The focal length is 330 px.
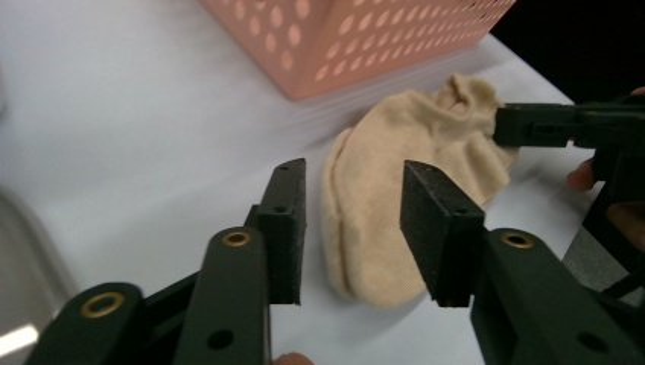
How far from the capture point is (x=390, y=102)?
18.7 centimetres

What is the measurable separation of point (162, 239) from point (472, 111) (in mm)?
183

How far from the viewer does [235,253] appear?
6.6cm

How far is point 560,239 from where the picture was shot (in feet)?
0.712

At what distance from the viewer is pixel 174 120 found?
155mm

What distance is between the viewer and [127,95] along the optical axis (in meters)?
0.153

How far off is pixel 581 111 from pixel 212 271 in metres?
0.223

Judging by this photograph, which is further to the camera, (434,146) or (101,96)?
(434,146)

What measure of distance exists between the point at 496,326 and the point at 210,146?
132mm

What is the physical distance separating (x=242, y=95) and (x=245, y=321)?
0.152 metres

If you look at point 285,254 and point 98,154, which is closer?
point 285,254

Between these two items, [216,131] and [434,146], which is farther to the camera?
[434,146]

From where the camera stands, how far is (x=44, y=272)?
10.2 centimetres

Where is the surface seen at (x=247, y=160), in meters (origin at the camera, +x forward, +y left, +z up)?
(0.158, 0.035, 0.010)

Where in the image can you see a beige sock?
[396, 199]

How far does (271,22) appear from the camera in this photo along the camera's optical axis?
174 millimetres

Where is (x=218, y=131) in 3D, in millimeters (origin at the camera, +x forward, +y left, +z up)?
(162, 50, 25)

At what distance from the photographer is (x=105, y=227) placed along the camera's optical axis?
11.7 cm
